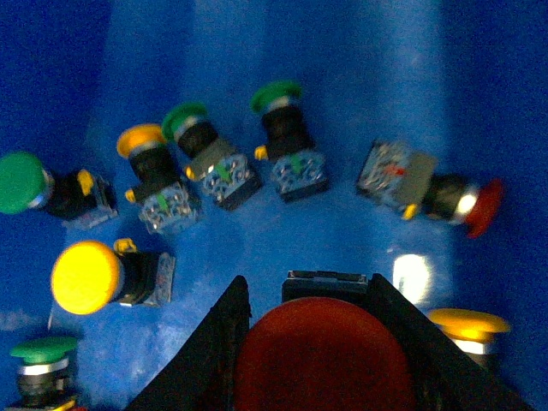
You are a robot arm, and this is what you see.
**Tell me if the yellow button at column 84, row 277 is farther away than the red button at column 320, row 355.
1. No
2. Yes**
2

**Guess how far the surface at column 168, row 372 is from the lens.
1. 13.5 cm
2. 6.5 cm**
2

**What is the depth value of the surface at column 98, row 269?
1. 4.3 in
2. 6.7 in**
2

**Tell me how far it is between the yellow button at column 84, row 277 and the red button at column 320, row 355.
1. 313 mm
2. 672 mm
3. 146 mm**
3

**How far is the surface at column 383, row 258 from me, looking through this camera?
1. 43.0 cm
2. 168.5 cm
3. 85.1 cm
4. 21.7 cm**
4

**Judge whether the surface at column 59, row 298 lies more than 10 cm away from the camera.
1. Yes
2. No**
1

